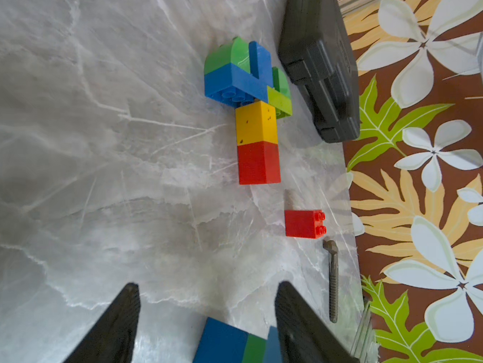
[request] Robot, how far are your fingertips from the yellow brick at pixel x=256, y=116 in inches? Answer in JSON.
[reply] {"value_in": 7.1}
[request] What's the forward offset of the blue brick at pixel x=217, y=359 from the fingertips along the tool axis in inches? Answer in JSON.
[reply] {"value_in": 1.2}
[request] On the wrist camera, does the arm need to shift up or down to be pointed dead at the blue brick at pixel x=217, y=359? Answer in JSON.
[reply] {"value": "down"}
